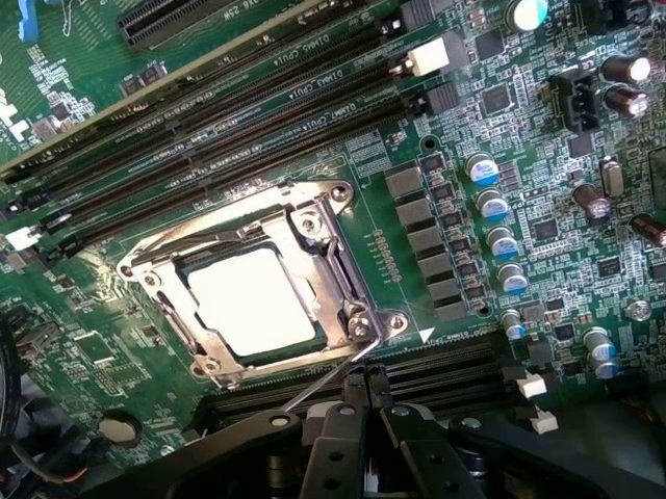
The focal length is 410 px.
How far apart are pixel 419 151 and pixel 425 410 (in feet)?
0.250

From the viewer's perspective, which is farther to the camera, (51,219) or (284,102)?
(51,219)

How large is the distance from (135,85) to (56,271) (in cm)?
9.2

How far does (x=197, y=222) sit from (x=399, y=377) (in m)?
0.100

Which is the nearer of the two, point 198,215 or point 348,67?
point 348,67

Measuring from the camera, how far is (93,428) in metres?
0.223

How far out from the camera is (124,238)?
0.158m

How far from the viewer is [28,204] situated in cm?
14.3

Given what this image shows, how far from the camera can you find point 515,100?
11.6 cm

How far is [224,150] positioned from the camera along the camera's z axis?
0.437ft

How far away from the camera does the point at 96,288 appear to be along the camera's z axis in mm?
173

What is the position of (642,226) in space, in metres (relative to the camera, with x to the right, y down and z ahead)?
(0.095, -0.009, 0.124)

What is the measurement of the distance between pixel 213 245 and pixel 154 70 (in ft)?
0.197

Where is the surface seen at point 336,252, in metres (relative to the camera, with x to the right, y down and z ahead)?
(0.001, -0.001, 0.144)

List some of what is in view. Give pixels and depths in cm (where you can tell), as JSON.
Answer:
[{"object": "thin wire lever", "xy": [323, 381]}, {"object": "cpu", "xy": [256, 301], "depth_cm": 15.4}]

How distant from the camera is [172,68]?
0.126 metres

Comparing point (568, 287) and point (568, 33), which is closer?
point (568, 33)

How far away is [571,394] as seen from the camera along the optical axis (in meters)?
0.165
